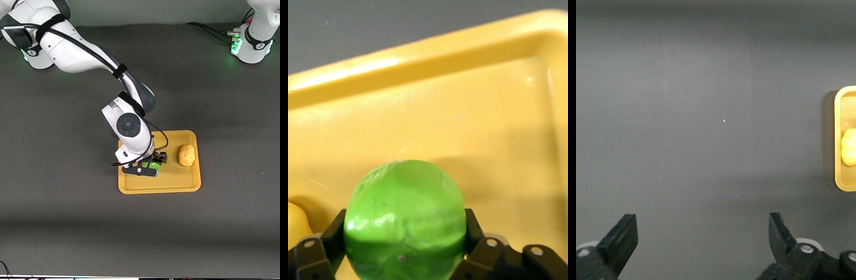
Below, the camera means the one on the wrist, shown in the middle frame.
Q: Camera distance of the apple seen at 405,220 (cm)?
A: It's roughly 11.5 cm from the lens.
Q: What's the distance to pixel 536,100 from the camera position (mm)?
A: Estimated at 184 mm.
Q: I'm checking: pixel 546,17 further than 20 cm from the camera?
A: No.
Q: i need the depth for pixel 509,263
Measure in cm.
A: Its depth is about 10.2 cm.
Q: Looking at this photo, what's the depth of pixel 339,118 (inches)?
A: It's about 8.1 in away.
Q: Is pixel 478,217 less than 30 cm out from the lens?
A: Yes.
